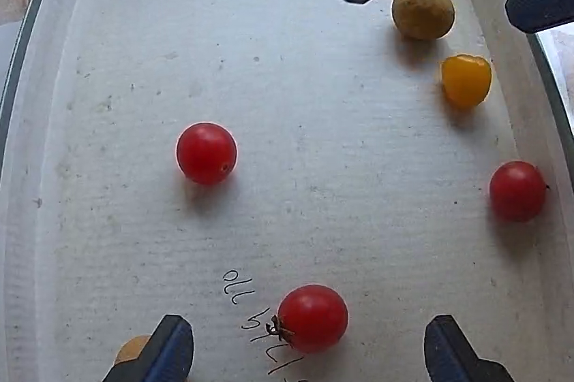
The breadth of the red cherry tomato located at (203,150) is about two centimetres.
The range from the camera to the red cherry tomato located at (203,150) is fourteen centimetres.
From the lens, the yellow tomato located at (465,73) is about sixteen centimetres away.
